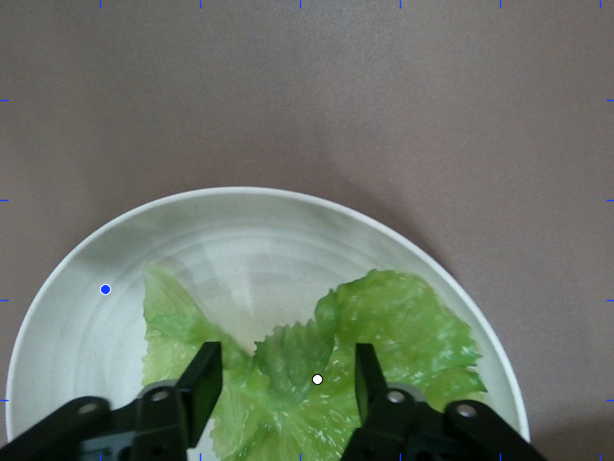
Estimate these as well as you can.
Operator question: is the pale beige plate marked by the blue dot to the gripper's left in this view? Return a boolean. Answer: True
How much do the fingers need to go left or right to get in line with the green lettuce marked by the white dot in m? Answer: right by 0.013
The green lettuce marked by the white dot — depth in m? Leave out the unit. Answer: 0.160
